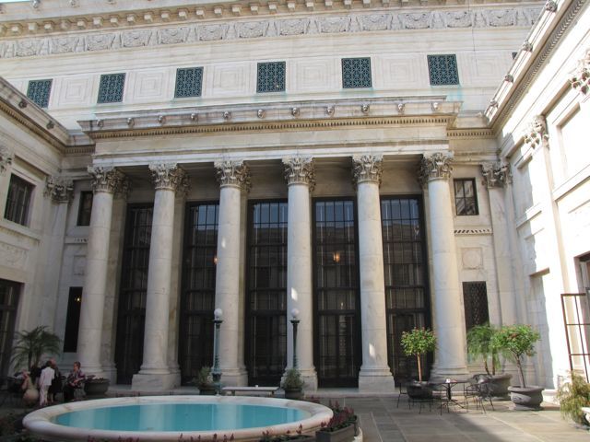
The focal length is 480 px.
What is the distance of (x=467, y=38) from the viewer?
25.6 metres

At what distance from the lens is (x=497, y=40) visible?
2552 centimetres

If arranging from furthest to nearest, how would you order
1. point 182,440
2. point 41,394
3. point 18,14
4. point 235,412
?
point 18,14
point 41,394
point 235,412
point 182,440

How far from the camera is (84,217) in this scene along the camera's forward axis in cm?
2514

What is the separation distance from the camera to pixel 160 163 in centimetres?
2247

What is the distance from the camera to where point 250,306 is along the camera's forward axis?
2331 cm

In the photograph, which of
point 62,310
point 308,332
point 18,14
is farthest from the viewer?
point 18,14

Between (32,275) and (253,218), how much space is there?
36.1 feet

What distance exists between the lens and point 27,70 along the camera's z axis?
91.3 feet

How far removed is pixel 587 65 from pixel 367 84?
12.0 meters

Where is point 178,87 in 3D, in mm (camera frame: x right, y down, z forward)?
(-6377, -7335, 26234)

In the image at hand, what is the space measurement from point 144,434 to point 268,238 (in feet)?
52.3

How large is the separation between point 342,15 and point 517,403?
68.9ft

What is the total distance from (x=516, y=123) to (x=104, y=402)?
18.7 meters

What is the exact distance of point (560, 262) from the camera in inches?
665

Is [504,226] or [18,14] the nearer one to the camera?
[504,226]

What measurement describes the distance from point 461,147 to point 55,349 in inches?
820

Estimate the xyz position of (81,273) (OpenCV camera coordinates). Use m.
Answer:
(-10.73, 2.62, 24.12)

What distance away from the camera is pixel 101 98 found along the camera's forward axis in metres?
26.6

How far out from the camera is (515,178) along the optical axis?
70.5 ft

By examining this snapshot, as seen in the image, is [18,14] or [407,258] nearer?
[407,258]

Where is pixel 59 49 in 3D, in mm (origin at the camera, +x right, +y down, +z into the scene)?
(-13770, -10051, 28047)
